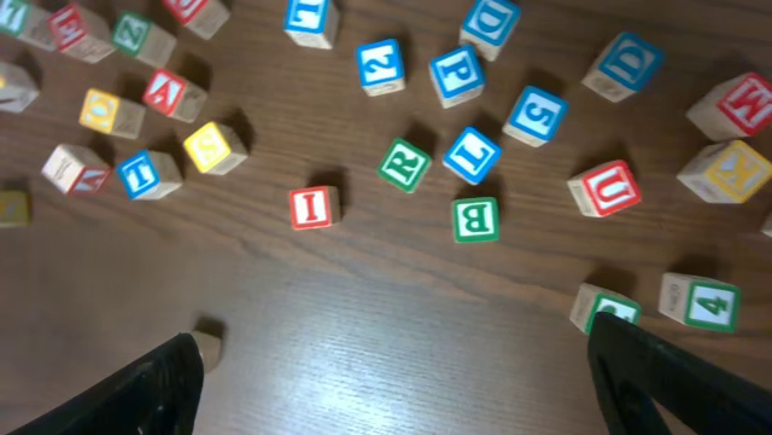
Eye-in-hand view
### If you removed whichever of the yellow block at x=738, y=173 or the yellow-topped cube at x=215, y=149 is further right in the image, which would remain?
the yellow-topped cube

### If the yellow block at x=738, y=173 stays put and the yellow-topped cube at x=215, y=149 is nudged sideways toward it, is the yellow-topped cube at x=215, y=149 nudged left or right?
right

